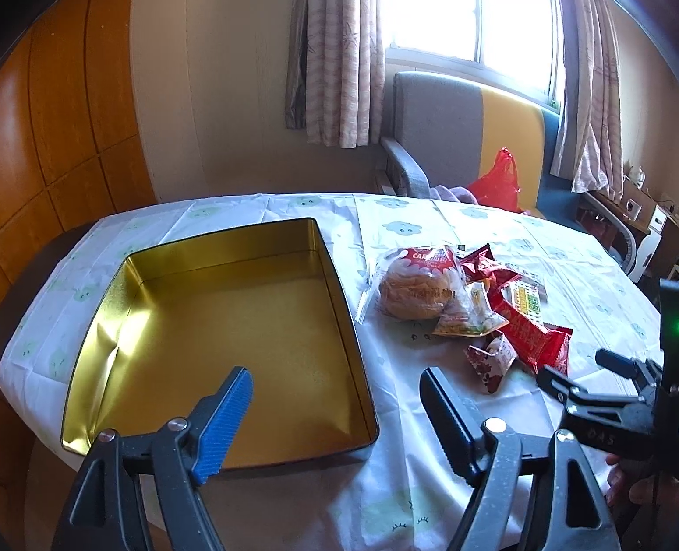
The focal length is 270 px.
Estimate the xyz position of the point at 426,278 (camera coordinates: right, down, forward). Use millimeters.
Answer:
(84, 2, 252)

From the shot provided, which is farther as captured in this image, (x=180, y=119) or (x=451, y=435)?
(x=180, y=119)

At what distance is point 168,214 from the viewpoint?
49.0cm

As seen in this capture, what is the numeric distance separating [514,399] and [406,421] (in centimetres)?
11.9

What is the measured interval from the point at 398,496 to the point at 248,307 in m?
0.24

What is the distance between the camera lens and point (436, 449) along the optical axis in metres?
0.17

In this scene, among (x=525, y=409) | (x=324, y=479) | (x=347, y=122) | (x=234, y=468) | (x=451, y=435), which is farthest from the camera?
(x=347, y=122)

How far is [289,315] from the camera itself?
28.3 cm

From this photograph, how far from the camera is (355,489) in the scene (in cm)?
15.0

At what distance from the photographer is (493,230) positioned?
0.46 meters

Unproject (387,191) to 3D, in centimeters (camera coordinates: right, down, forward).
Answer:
(20.4, -36.2, 109.8)

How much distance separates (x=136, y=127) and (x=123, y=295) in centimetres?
159.9

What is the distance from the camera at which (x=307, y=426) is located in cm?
19.1

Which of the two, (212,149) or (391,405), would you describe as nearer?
(391,405)

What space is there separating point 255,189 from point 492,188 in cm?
123.8

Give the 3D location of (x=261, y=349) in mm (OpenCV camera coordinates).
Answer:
(-76, 72, 248)

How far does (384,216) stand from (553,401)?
388mm

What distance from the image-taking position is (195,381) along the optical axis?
21.7cm

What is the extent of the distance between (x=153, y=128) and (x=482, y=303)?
183.2 centimetres

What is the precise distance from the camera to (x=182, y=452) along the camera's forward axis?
0.06 metres

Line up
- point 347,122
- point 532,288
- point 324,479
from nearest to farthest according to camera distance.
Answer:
point 324,479 < point 532,288 < point 347,122

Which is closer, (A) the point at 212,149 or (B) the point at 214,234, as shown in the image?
(B) the point at 214,234

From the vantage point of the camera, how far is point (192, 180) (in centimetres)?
141.5
